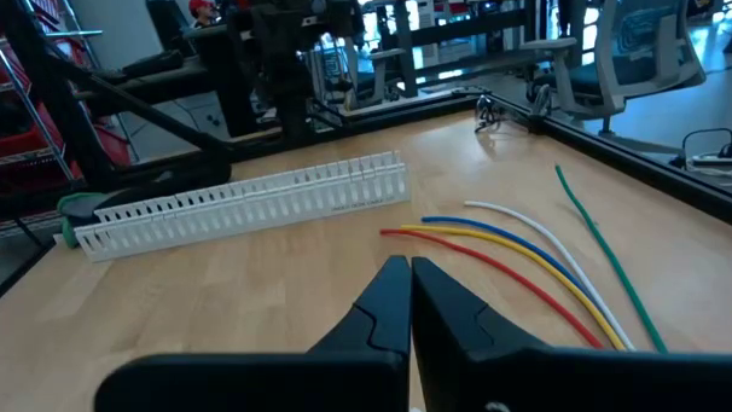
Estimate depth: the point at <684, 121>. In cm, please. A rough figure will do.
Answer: Maybe 219 cm.
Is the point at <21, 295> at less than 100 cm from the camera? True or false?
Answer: true
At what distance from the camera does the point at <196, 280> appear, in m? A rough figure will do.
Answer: Around 0.40 m.
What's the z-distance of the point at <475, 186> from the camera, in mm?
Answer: That's 478 mm.
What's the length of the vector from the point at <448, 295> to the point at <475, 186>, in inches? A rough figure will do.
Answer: Somewhere around 16 in.
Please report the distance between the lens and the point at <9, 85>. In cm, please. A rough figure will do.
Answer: It's 163 cm away.
